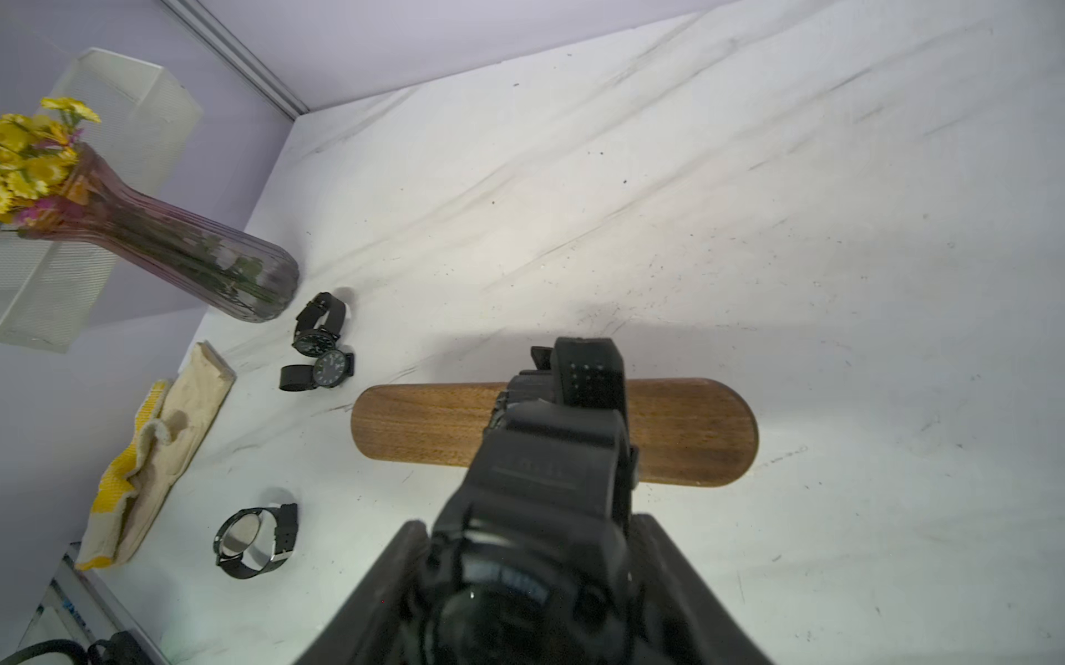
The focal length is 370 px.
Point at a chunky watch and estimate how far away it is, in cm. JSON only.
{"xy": [238, 532], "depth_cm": 37.4}
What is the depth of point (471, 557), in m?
0.06
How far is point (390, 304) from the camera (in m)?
0.42
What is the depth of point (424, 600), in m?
0.06
